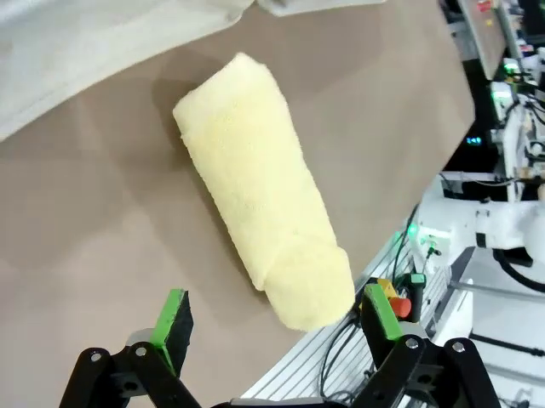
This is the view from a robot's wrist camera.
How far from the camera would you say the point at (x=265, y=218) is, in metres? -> 0.212 metres.
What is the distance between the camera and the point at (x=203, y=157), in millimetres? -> 204 millimetres.
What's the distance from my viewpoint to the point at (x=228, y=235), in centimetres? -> 26.2 centimetres.
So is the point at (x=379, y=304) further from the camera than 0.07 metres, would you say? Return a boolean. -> True
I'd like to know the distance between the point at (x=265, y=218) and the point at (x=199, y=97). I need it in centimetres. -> 9.2 centimetres.
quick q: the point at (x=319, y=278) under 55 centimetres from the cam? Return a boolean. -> True
